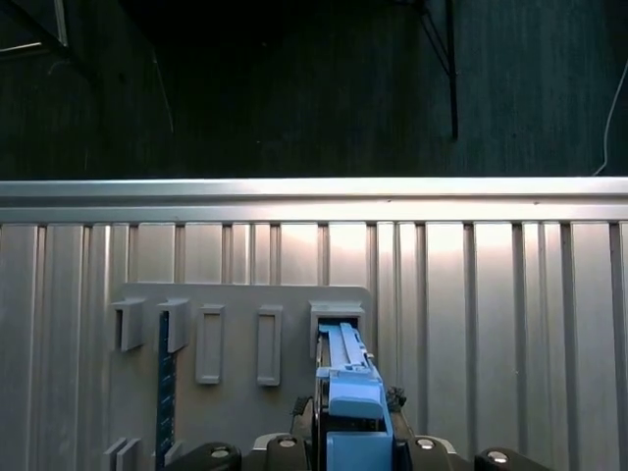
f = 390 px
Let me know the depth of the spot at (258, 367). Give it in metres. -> 0.296 m
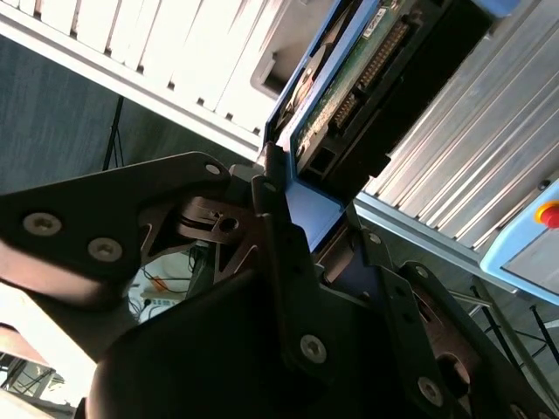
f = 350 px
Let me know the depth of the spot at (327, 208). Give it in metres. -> 0.129 m
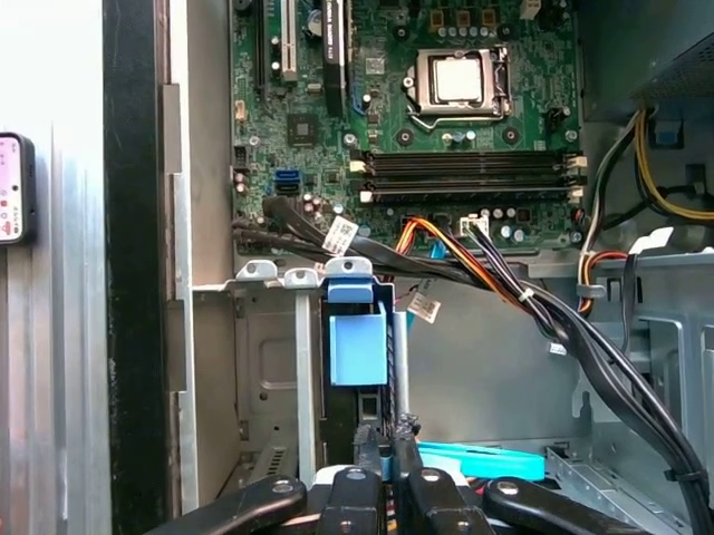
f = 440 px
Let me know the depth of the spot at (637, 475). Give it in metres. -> 0.265 m
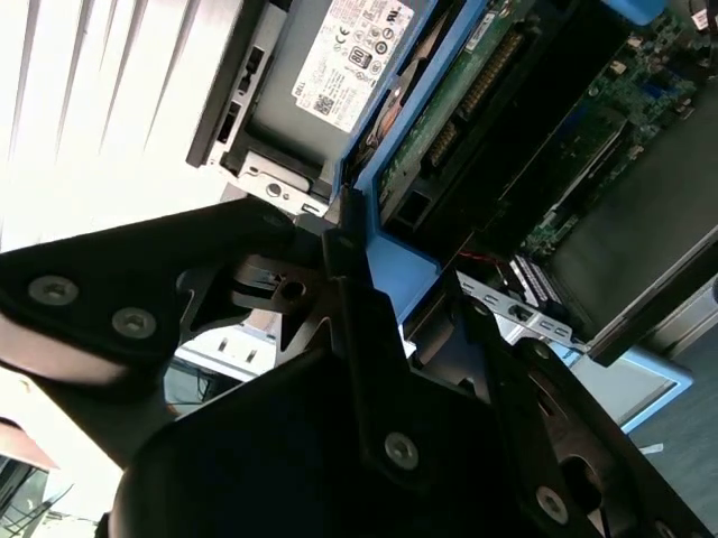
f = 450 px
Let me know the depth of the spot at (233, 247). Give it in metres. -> 0.096 m
